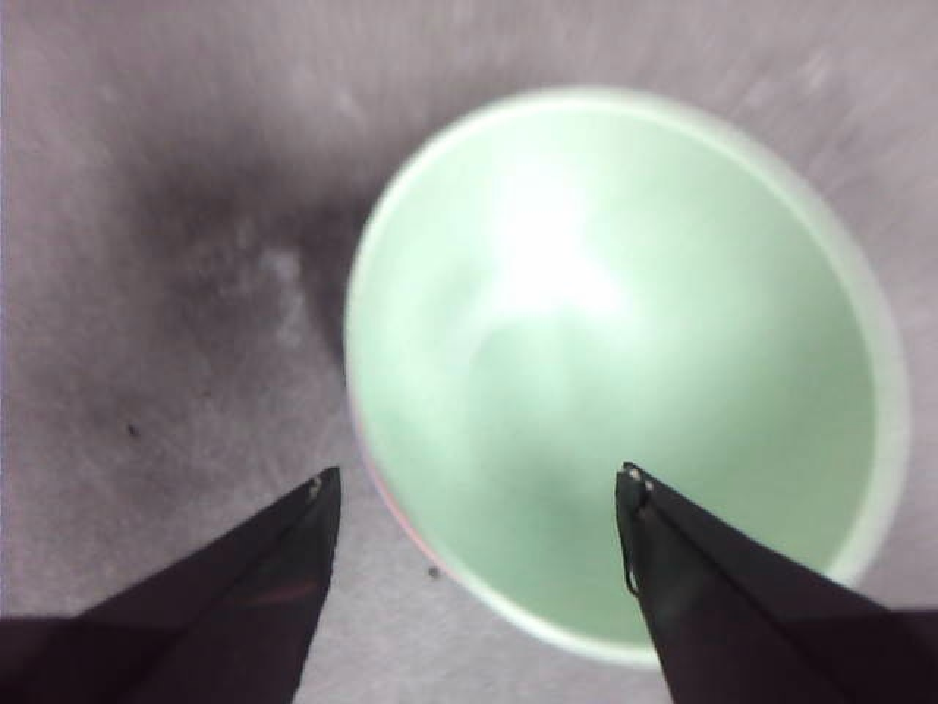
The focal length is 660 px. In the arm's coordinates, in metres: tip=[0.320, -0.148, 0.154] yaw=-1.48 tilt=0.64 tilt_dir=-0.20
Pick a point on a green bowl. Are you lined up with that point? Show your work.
Green bowl: at (597, 282)
Spot straight below the gripper: (409, 506)
Offset right in the picture ≈ 0.071 m
Offset up in the picture ≈ 0.088 m
Picture right, in the arm's axes = (cos(yaw), sin(yaw)) = (cos(-1.48), sin(-1.48)) = (0.091, -0.996)
Picture up, in the arm's axes = (-sin(yaw), cos(yaw)) = (0.996, 0.091)
Move = offset right × picture right + offset up × picture up = 0.071 × (0.091, -0.996) + 0.088 × (0.996, 0.091) = (0.094, -0.063) m
New position = tip + move = (0.320, -0.148) + (0.094, -0.063) = (0.414, -0.211) m
Length of the move = √(0.094² + (-0.063)²) = 0.113 m
Lined up (within 0.02 m)? 0.113 ≥ 0.02, so no
